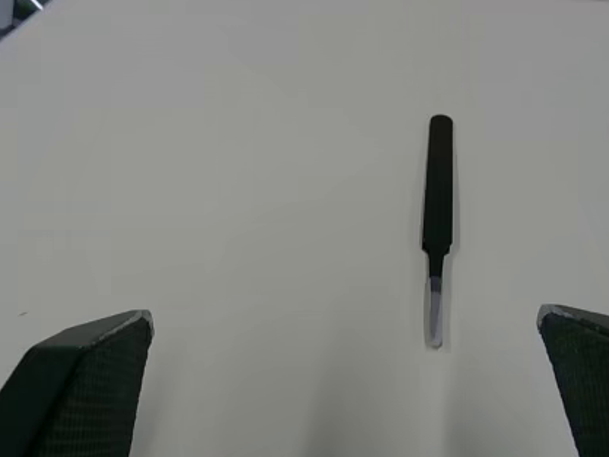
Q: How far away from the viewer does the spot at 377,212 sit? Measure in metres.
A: 0.194
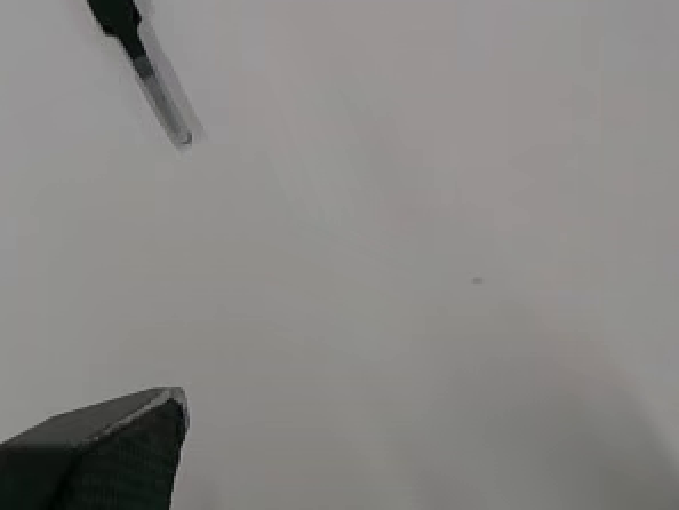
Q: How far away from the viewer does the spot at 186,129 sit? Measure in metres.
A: 0.186
